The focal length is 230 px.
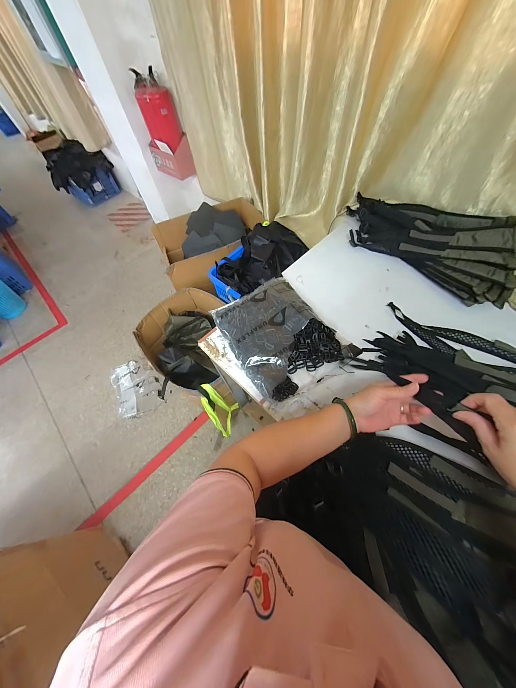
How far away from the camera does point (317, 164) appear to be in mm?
919

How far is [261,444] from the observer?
14.42 inches

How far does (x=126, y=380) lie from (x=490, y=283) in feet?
5.514

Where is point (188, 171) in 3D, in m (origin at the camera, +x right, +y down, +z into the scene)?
(-0.446, -1.117, 1.485)

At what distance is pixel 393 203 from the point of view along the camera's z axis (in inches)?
32.29

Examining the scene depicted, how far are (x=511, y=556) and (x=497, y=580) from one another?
0.050 metres

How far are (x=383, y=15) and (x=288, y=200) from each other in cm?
55.8

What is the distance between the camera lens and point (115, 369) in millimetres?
1413

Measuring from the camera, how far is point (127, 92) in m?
1.278

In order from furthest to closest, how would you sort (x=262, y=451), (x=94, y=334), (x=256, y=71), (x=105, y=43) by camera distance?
(x=94, y=334) → (x=105, y=43) → (x=256, y=71) → (x=262, y=451)

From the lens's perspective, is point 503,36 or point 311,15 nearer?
point 503,36

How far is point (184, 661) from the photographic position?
0.134 meters

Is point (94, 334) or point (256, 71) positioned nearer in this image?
point (256, 71)

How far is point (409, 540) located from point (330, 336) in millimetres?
431

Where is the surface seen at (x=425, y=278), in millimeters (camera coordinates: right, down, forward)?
(526, -206, 721)

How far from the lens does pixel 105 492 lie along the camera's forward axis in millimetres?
1146

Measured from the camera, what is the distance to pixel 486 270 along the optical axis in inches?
25.89

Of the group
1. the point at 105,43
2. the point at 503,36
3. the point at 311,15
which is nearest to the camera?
the point at 503,36

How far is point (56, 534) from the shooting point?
1.047m

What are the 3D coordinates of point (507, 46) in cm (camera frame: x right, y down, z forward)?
(52.0, -62.1, 47.9)

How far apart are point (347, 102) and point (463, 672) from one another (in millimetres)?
1300

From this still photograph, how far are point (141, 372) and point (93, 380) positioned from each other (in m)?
0.348

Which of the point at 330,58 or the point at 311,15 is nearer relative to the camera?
the point at 311,15
